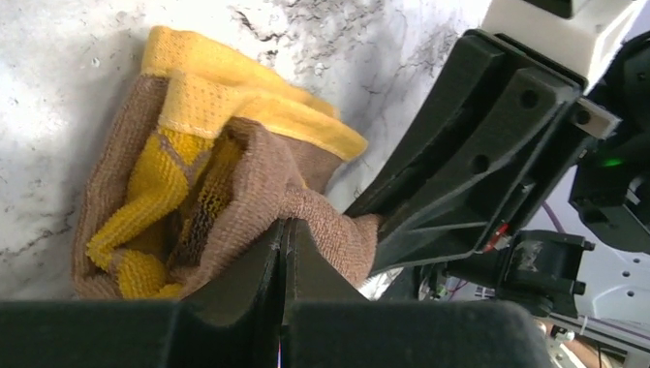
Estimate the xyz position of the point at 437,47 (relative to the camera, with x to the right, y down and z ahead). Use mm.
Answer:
(94, -114, 353)

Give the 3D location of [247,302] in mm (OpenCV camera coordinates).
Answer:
(-14, 21, 75)

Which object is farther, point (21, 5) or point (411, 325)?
point (21, 5)

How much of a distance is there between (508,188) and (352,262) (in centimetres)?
8.6

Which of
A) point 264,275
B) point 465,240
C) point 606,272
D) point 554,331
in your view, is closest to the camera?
point 264,275

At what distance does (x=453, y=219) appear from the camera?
208 millimetres

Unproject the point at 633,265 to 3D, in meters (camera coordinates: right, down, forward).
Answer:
(0.287, 0.076, 0.403)

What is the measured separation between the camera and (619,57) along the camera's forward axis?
0.229 m

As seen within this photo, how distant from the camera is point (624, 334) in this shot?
0.708 meters

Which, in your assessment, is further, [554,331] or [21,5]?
[554,331]

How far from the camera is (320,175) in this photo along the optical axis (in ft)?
0.681

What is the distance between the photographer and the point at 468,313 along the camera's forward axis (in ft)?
0.111

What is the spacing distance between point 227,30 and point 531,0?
5.14 inches

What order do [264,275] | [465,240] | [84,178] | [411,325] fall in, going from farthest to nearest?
[465,240] → [84,178] → [264,275] → [411,325]

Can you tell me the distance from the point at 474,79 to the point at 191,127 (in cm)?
12.9

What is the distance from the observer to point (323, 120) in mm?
184

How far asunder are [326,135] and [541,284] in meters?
0.342

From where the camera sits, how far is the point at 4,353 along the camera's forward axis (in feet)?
0.099

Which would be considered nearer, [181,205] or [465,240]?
[181,205]

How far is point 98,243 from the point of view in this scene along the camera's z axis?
0.117m

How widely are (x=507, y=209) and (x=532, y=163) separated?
0.027 meters

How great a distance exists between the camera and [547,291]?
430mm

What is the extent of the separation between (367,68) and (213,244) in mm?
177
